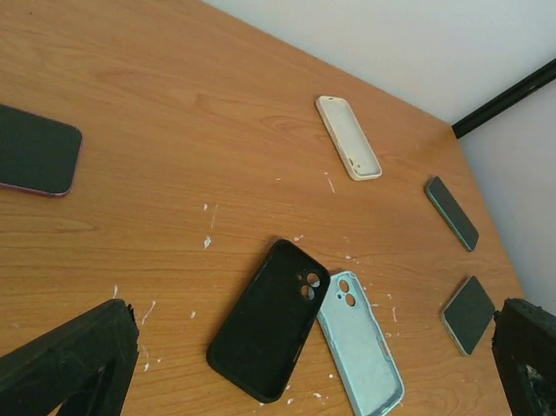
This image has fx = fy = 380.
Please tell me the depth of the dark phone at [40, 147] as seen from the camera. Answer: 30.9 centimeters.
Estimate, in the real 3D scene, the distance from the light blue case at [362, 354] to the dark phone at [40, 147]. Answer: 37.2 centimeters.
Give your best guess for how wide the black phone case at [255, 348] is. Answer: 7.6 centimeters.
The black phone case at [255, 348] is how far from the camera? Answer: 34.3 centimeters.
